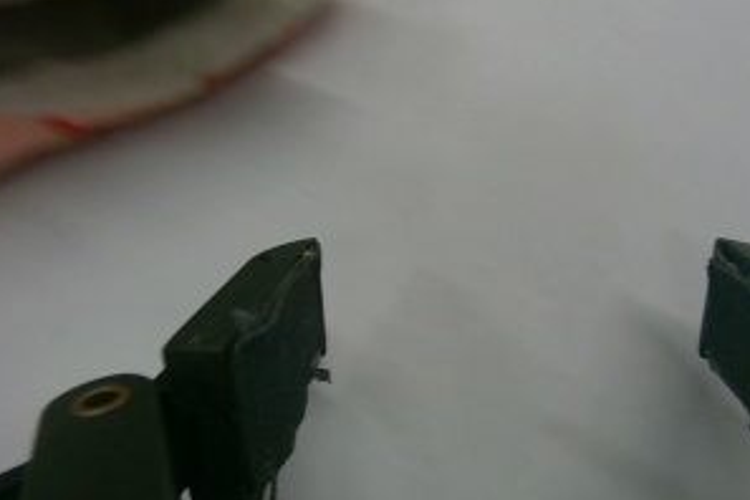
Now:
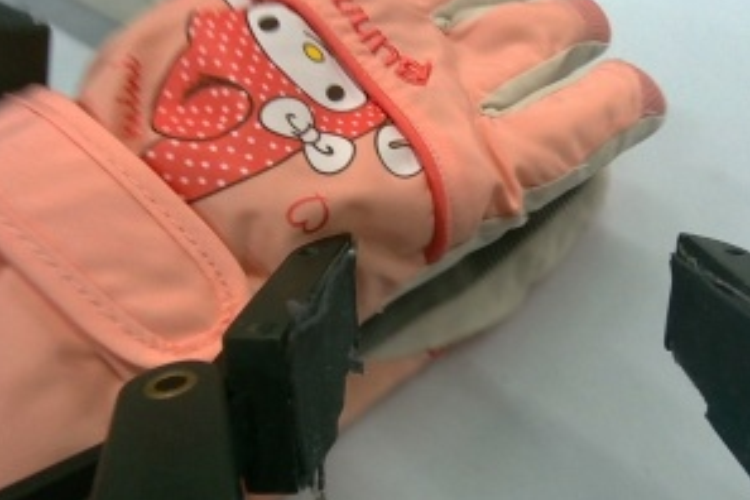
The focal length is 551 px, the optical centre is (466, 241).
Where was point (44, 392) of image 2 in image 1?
out of view
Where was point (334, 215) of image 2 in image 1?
out of view
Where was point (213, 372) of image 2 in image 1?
on the gripper
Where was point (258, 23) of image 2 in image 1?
out of view
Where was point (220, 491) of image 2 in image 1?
on the gripper
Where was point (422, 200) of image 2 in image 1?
out of view
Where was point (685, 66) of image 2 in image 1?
out of view
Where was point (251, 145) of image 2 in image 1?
out of view
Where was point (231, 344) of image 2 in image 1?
on the gripper
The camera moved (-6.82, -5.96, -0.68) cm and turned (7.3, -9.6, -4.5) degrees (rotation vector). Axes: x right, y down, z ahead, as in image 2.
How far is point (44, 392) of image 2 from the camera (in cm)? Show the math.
Match in image 1: out of view, so can't triangulate
Depth by eye ≈ 9.3 cm
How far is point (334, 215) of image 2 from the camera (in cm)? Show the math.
Match in image 1: out of view, so can't triangulate
Depth by eye ≈ 10.3 cm
